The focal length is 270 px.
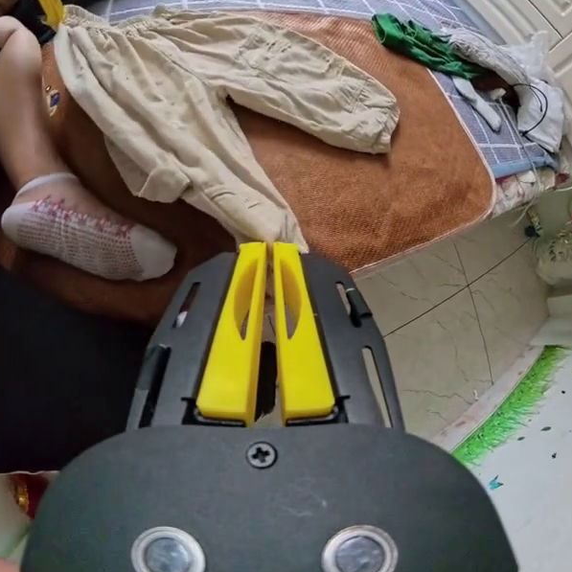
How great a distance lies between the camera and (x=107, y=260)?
27.9cm

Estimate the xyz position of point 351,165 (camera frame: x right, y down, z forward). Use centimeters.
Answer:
(11.3, -20.5, 42.5)

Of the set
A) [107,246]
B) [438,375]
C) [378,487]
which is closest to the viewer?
[378,487]

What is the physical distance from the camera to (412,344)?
1.007m

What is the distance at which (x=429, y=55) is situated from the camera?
525mm

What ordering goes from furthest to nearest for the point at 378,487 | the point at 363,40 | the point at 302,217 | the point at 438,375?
the point at 438,375 → the point at 363,40 → the point at 302,217 → the point at 378,487

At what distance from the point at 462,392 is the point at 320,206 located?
119.9 centimetres

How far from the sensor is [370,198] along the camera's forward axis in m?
0.426

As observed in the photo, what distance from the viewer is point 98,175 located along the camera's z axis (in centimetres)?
30.2

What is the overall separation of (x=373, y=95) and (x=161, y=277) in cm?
50.6

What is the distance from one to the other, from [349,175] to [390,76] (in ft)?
1.140

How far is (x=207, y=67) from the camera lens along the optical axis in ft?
1.127

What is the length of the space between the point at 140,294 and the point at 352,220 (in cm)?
32.9

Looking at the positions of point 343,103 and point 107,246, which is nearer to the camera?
point 107,246

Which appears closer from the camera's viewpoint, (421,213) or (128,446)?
(128,446)

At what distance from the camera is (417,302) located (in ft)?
3.340

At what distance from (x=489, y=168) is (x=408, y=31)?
45.4 centimetres

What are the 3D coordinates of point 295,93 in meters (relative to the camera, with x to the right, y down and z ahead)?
(0.017, -0.318, 0.377)

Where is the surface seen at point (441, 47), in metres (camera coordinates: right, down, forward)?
(0.493, -0.718, 0.539)

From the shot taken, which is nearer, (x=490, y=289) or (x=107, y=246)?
(x=107, y=246)

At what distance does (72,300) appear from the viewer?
29.1cm

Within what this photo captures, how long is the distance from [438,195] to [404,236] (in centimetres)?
13.7

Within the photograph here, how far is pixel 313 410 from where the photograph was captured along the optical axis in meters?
0.066
